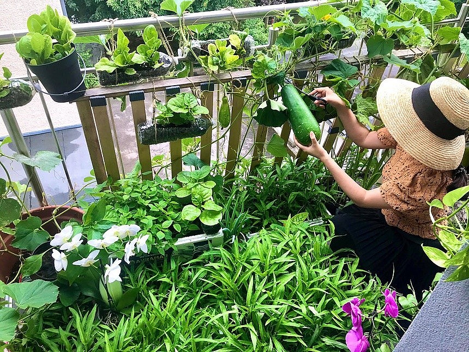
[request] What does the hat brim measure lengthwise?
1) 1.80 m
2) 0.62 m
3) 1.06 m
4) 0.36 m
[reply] 4)
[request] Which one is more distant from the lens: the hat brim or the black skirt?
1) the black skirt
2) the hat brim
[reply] 1)
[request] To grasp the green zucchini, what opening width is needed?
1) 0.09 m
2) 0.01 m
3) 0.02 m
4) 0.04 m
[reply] 1)
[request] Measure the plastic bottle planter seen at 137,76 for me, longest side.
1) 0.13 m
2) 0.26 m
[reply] 2)
